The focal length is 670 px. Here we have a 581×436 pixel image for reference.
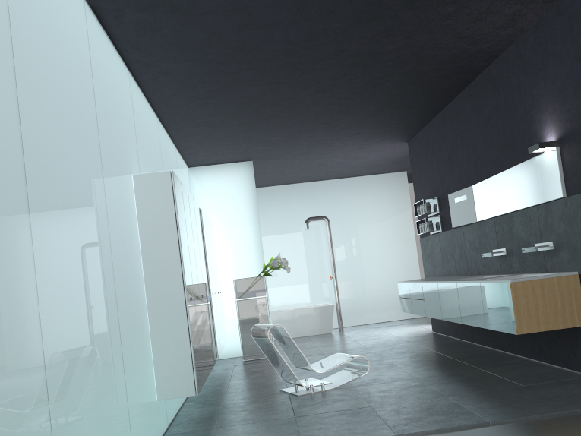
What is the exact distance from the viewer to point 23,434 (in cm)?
296

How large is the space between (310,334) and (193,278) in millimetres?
8626

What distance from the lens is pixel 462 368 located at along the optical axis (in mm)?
8343

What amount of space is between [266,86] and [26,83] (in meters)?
5.02

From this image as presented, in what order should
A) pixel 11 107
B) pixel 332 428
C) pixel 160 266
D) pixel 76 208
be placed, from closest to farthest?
1. pixel 11 107
2. pixel 76 208
3. pixel 332 428
4. pixel 160 266

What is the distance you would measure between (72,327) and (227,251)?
30.1 ft

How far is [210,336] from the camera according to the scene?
28.9 feet

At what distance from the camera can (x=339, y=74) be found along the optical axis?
27.3ft

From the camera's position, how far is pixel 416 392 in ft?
23.4

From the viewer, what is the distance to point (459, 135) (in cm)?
1023

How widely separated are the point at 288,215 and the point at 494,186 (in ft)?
28.4

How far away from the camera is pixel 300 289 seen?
16920mm

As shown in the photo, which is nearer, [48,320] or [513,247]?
[48,320]

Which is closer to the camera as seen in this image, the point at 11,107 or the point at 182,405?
the point at 11,107

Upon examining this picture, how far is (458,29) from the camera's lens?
7.21m

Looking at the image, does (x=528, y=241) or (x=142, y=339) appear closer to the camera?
(x=142, y=339)

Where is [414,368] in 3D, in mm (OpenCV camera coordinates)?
(1643, 1990, 8834)

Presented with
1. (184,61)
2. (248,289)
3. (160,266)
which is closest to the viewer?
(160,266)

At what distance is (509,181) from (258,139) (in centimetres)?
461

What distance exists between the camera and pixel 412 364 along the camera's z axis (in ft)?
29.9

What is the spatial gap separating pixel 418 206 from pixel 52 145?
9252 millimetres

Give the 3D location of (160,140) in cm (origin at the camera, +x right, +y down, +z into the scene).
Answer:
(-178, -107, 935)

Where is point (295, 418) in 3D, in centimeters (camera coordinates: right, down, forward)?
(4, 197, 655)
